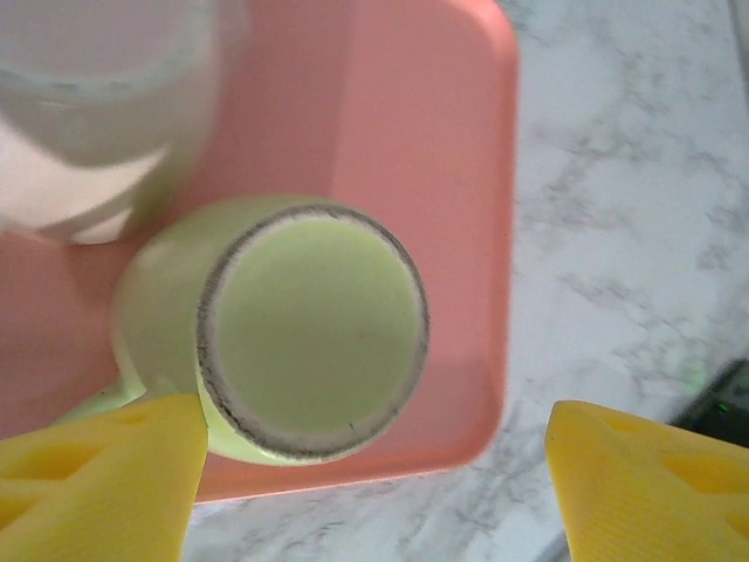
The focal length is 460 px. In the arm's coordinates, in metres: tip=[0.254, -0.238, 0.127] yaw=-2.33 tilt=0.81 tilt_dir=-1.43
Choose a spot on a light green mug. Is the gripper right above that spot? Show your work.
Light green mug: at (310, 329)
Going straight down, the gripper lands at: (231, 368)
Gap right in the picture ~ -0.011 m, after correcting for the viewing angle (in raw pixels, the point is right of the landing spot)
Gap up in the picture ~ 0.019 m
Picture right, in the arm's axes = (cos(yaw), sin(yaw)) = (cos(-2.33), sin(-2.33)) = (-0.688, -0.725)
Picture up, in the arm's axes = (-sin(yaw), cos(yaw)) = (0.725, -0.688)
Move = gap right * picture right + gap up * picture up = -0.011 * (-0.688, -0.725) + 0.019 * (0.725, -0.688) = (0.021, -0.005) m
Goal = tip + move = (0.254, -0.238) + (0.021, -0.005) = (0.275, -0.243) m
Length of the move = sqrt(0.021**2 + (-0.005)**2) = 0.022 m
Lined up (within 0.02 m)? 0.022 >= 0.02, so no
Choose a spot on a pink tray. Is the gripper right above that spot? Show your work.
Pink tray: at (445, 177)
Going straight down, the gripper lands at: (231, 368)
Gap right in the picture ~ 0.113 m
Gap up in the picture ~ 0.100 m
Picture right, in the arm's axes = (cos(yaw), sin(yaw)) = (cos(-2.33), sin(-2.33)) = (-0.688, -0.725)
Picture up, in the arm's axes = (-sin(yaw), cos(yaw)) = (0.725, -0.688)
Move = gap right * picture right + gap up * picture up = 0.113 * (-0.688, -0.725) + 0.100 * (0.725, -0.688) = (-0.005, -0.151) m
Goal = tip + move = (0.254, -0.238) + (-0.005, -0.151) = (0.249, -0.389) m
Length of the move = sqrt((-0.005)**2 + (-0.151)**2) = 0.151 m
Lined up (within 0.02 m)? 0.151 >= 0.02, so no
